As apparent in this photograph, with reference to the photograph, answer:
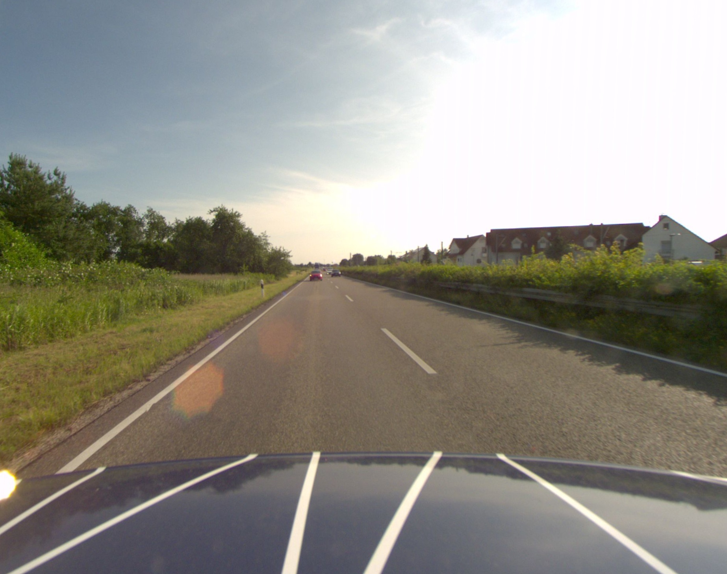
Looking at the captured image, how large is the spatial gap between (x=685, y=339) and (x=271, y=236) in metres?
60.0

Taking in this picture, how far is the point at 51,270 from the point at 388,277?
24.7m

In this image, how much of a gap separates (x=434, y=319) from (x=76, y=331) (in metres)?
10.7

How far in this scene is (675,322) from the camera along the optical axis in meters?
7.20

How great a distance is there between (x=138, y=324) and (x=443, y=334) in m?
10.7

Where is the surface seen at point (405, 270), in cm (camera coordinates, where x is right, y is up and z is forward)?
(304, 134, 2940)

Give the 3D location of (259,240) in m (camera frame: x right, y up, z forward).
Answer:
(-15.80, 6.97, 51.48)

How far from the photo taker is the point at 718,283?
6.58 metres

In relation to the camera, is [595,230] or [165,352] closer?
[165,352]

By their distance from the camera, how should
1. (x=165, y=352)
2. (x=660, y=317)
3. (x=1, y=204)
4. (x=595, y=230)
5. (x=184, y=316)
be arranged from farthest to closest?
(x=595, y=230) > (x=1, y=204) > (x=184, y=316) > (x=660, y=317) > (x=165, y=352)

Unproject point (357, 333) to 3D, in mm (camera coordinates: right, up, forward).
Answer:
(-241, -1187, 9345)

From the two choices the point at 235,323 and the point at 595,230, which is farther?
the point at 595,230

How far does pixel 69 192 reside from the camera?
86.1 feet

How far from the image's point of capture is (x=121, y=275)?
17596mm

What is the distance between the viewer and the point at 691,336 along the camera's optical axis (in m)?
6.65

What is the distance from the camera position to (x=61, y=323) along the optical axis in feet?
28.6

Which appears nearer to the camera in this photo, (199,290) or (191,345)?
(191,345)

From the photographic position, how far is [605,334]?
7795 millimetres

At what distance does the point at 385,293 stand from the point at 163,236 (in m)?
51.1

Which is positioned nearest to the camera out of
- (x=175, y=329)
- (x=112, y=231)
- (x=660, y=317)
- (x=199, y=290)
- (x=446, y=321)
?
(x=660, y=317)

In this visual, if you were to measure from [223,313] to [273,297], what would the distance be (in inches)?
314

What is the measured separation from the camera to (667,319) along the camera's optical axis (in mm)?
7384

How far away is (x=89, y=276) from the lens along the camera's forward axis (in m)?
17.6
